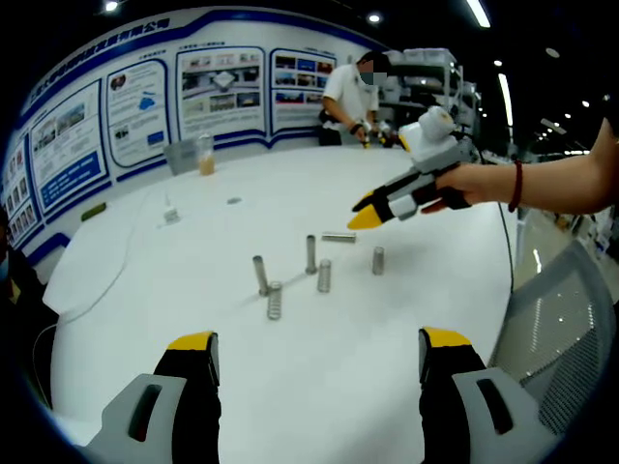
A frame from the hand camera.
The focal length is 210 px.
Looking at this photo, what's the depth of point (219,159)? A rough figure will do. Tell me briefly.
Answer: Somewhere near 75 in.
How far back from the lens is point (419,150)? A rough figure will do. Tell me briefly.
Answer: Roughly 8 in.
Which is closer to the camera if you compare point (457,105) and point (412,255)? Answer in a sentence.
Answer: I'd say point (412,255).
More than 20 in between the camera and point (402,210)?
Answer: no
